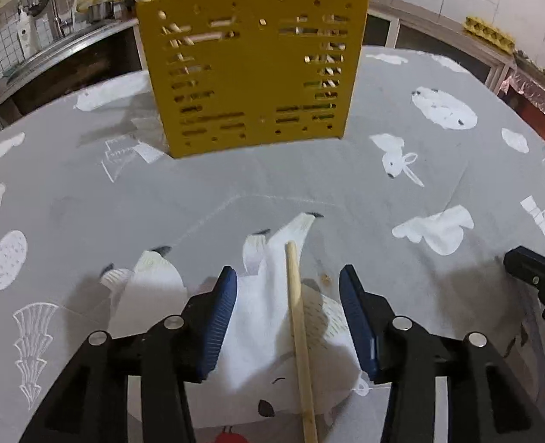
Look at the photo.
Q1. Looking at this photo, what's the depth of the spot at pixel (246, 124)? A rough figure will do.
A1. Its depth is about 19 centimetres.

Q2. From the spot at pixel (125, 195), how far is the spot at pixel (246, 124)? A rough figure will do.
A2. approx 11 centimetres

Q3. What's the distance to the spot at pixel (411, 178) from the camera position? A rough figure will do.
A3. Depth: 19 centimetres.

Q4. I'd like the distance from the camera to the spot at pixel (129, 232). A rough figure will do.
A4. Around 16 centimetres.

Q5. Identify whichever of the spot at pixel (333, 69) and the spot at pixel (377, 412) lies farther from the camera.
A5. The spot at pixel (333, 69) sits farther back.

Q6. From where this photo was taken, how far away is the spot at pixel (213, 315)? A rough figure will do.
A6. It's 9 centimetres away.

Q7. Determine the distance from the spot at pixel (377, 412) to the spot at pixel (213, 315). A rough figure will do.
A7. It comes to 10 centimetres.

